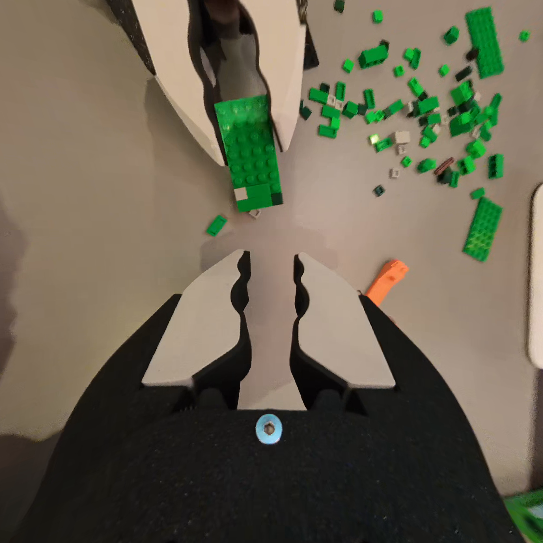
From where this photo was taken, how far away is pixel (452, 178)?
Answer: 23.3 centimeters.
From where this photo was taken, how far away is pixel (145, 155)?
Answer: 16.3 centimeters.
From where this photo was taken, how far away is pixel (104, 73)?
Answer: 15.5 centimeters.
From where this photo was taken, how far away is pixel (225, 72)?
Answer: 17.5 centimeters.
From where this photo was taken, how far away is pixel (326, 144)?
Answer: 19.9 centimeters.
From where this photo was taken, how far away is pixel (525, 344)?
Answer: 27.4 centimeters.
